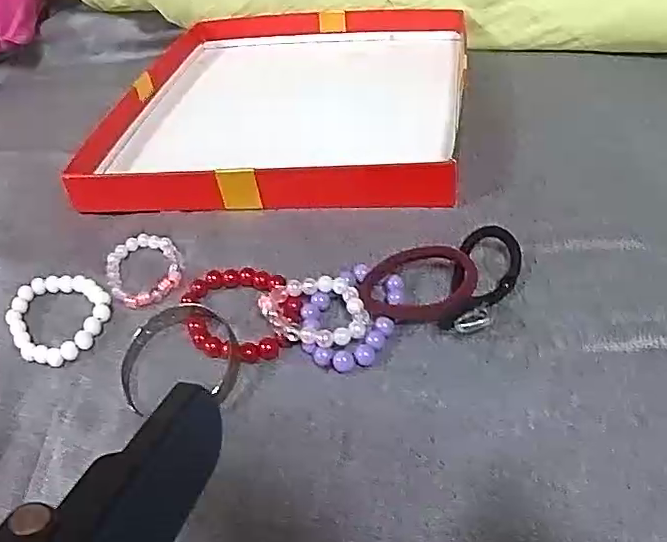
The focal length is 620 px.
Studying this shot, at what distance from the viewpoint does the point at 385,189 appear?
13.74 inches

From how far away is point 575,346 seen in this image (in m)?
0.264

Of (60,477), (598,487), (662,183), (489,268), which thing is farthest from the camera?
(662,183)

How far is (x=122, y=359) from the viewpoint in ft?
0.976

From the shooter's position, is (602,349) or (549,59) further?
(549,59)

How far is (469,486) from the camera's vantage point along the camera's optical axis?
226mm

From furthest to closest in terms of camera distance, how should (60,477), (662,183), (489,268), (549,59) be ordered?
(549,59) → (662,183) → (489,268) → (60,477)

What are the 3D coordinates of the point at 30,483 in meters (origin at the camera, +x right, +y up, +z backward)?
(-0.147, -0.100, -0.253)

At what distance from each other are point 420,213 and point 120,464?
0.283m

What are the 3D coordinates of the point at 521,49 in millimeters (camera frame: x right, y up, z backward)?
(169, 204, -519)

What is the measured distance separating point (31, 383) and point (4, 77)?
53.4 centimetres

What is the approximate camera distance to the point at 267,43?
569mm

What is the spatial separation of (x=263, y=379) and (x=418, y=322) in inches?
3.05

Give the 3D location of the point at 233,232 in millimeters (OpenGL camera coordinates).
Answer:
(-59, 22, -360)

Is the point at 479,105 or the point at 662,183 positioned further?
the point at 479,105

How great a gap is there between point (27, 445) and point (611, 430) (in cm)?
26.8

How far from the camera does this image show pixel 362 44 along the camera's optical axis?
542mm

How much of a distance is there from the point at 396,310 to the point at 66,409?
17.1 cm

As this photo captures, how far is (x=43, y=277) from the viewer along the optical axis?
0.351m

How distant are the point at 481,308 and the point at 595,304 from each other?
57mm

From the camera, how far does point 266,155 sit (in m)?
0.413

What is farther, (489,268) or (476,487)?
(489,268)

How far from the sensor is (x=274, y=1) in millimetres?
555
